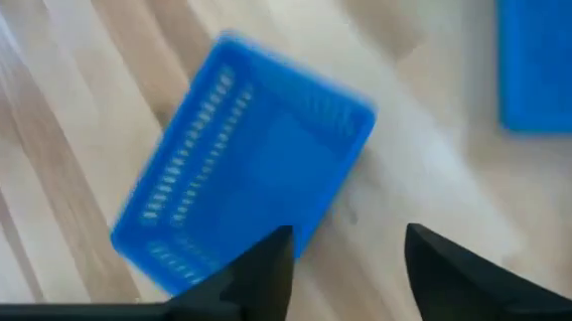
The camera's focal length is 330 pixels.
**Please report the up or down distance, in the wrist camera image, between the gripper's pointing line and the blue basket at (268, 132). In cm, please. Tell me briefly.**
Shift 0.1 centimetres up to line up.

**please estimate depth for the blue basket at (268, 132)
In cm, please. Tell me briefly.**
Somewhere near 26.6 centimetres.

**Is the blue basket at (268, 132) on the gripper's right or left side? Tell me briefly.**
Going by the photo, left.

